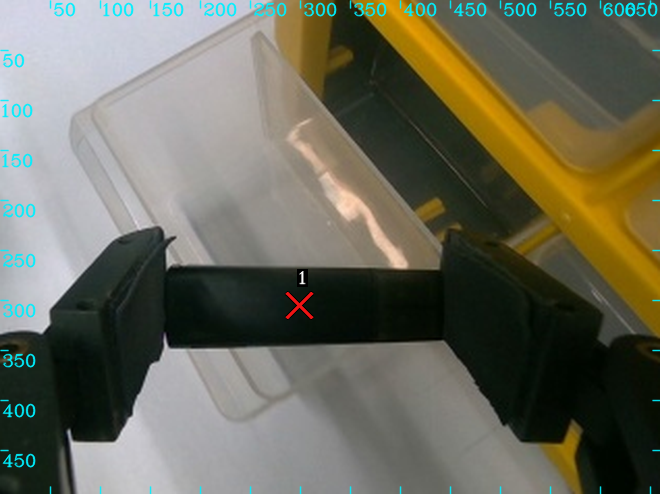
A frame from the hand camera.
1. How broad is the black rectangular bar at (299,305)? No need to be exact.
16 millimetres
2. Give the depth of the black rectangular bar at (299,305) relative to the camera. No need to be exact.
91 millimetres
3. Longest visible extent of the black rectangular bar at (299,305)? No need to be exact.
58 millimetres
